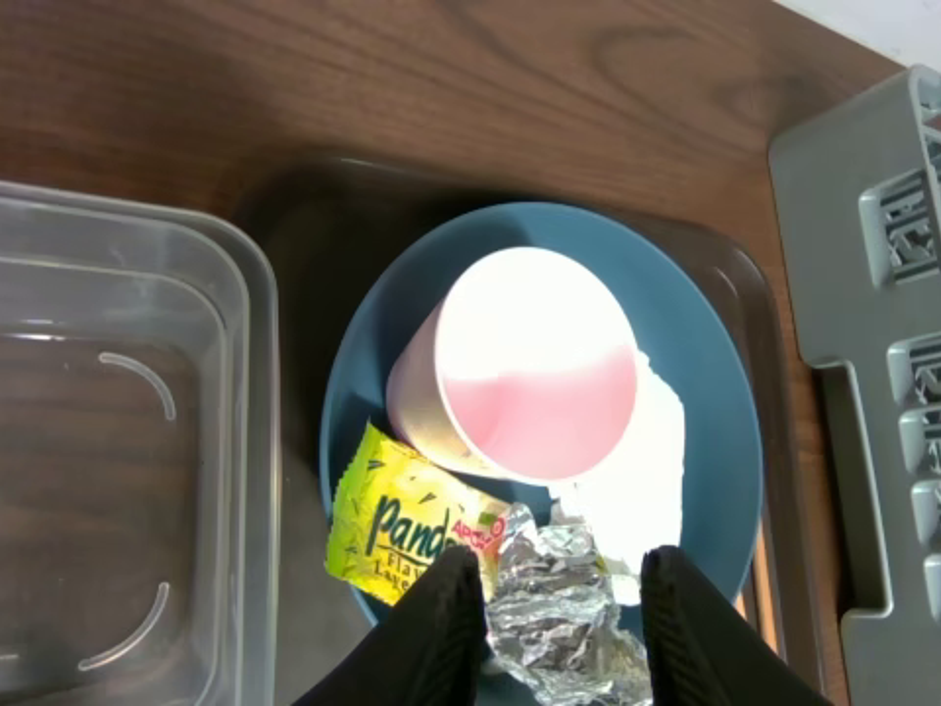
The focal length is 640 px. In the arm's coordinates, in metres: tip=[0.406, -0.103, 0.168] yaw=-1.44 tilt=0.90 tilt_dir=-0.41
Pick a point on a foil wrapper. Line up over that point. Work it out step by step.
Foil wrapper: pixel (563, 648)
Where the gripper would land: (345, 556)
Gap right in the picture ≈ 0.080 m
Gap up in the picture ≈ -0.032 m
Picture right, in the arm's axes = (cos(yaw), sin(yaw)) = (cos(-1.44), sin(-1.44)) = (0.130, -0.991)
Picture up, in the arm's axes = (-sin(yaw), cos(yaw)) = (0.991, 0.130)
Move = gap right * picture right + gap up * picture up = 0.080 * (0.130, -0.991) + (-0.032) * (0.991, 0.130) = (-0.021, -0.083) m
Target = tip + move = (0.406, -0.103) + (-0.021, -0.083) = (0.385, -0.186) m
Length of the move = sqrt((-0.021)^2 + (-0.083)^2) = 0.086 m
Lined up before moving (within 0.02 m)? 0.086 >= 0.02, so no
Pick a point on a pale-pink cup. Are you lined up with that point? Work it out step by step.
Pale-pink cup: pixel (510, 383)
Where the gripper would land: (345, 556)
Gap right in the picture ≈ 0.036 m
Gap up in the picture ≈ 0.052 m
Picture right, in the arm's axes = (cos(yaw), sin(yaw)) = (cos(-1.44), sin(-1.44)) = (0.130, -0.991)
Picture up, in the arm's axes = (-sin(yaw), cos(yaw)) = (0.991, 0.130)
Move = gap right * picture right + gap up * picture up = 0.036 * (0.130, -0.991) + 0.052 * (0.991, 0.130) = (0.056, -0.029) m
Target = tip + move = (0.406, -0.103) + (0.056, -0.029) = (0.462, -0.132) m
Length of the move = sqrt(0.056^2 + (-0.029)^2) = 0.063 m
Lined up (within 0.02 m)? 0.063 >= 0.02, so no
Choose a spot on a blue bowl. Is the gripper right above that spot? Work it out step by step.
Blue bowl: pixel (681, 332)
Where the gripper would land: (345, 556)
Gap right in the picture ≈ 0.153 m
Gap up in the picture ≈ 0.104 m
Picture right, in the arm's axes = (cos(yaw), sin(yaw)) = (cos(-1.44), sin(-1.44)) = (0.130, -0.991)
Picture up, in the arm's axes = (-sin(yaw), cos(yaw)) = (0.991, 0.130)
Move = gap right * picture right + gap up * picture up = 0.153 * (0.130, -0.991) + 0.104 * (0.991, 0.130) = (0.123, -0.138) m
Target = tip + move = (0.406, -0.103) + (0.123, -0.138) = (0.529, -0.241) m
Length of the move = sqrt(0.123^2 + (-0.138)^2) = 0.185 m
Lined up (within 0.02 m)? 0.185 >= 0.02, so no
